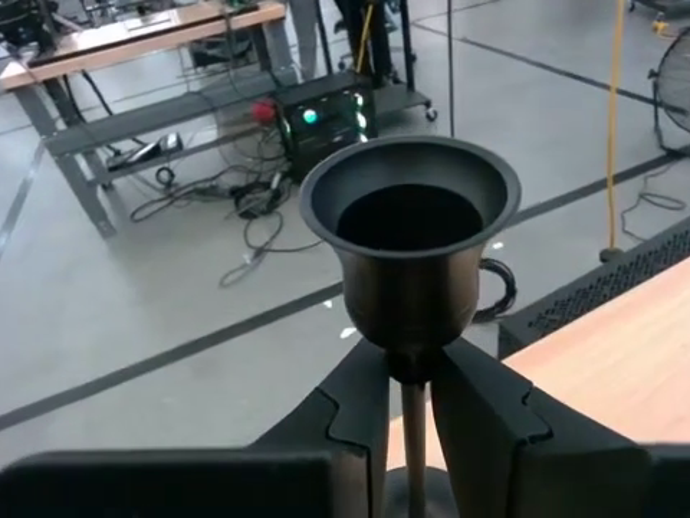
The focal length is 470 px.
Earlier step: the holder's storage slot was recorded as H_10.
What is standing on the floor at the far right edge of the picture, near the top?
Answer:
It is a round fan with a wire guard.
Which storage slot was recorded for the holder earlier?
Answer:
The recorded storage slot was H_10.
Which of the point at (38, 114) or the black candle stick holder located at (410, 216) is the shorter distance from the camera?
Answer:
The black candle stick holder located at (410, 216)
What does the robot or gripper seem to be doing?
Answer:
It seems to be gripping a dark candlestick-like holder by its stem, to pick it up or put it down.
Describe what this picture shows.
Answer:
A gripper's black jaws are around the stem of a dark cup-topped holder with a small ring handle, above a wooden table edge, with a workshop floor, cables and a workbench behind it.
